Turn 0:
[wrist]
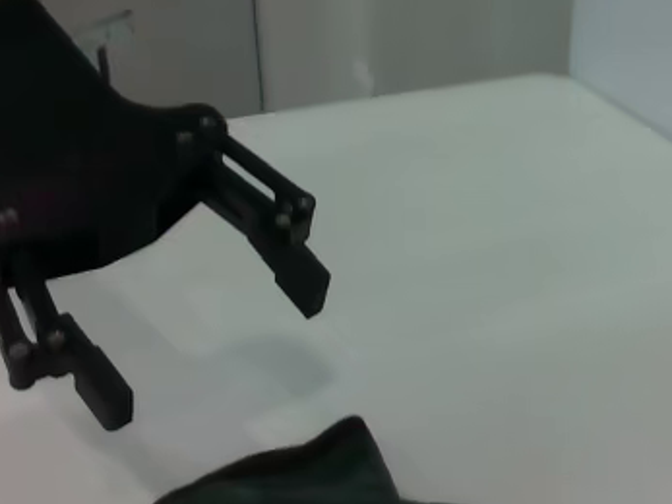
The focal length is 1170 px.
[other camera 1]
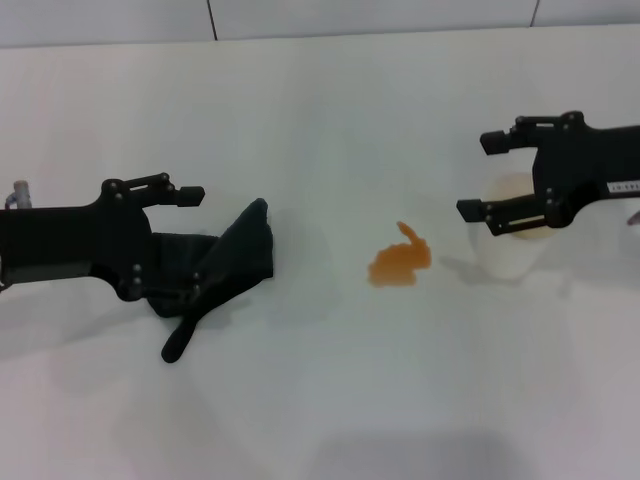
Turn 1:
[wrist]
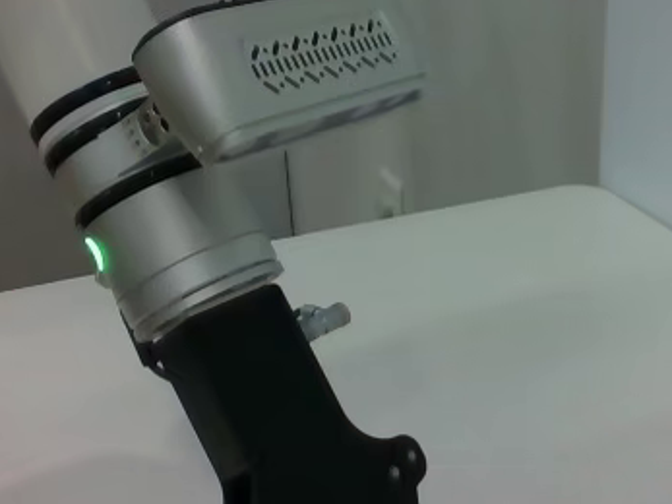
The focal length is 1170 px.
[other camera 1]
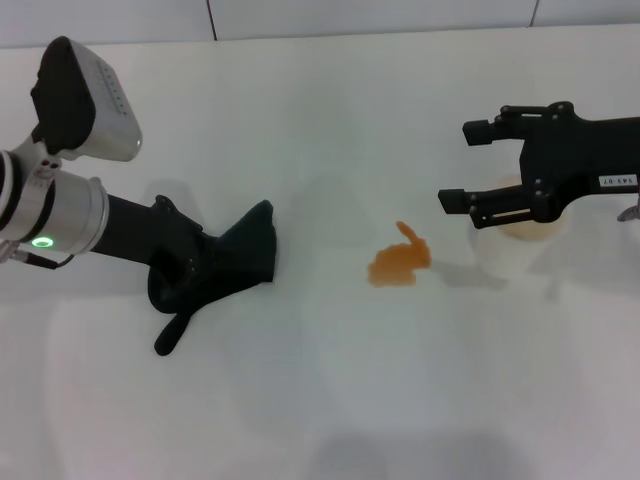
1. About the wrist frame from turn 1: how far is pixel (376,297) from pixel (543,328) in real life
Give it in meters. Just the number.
0.104
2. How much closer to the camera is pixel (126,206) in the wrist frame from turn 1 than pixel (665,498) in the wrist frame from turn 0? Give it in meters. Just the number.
0.071
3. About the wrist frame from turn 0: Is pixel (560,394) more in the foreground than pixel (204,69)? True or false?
true
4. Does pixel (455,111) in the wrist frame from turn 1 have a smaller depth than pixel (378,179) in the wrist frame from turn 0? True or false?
false
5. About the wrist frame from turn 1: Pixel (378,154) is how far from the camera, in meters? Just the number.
1.681
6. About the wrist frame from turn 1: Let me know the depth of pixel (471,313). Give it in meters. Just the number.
0.681
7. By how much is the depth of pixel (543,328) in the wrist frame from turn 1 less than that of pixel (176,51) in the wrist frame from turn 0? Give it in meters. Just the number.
1.286
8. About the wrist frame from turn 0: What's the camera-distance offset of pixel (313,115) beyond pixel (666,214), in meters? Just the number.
0.122
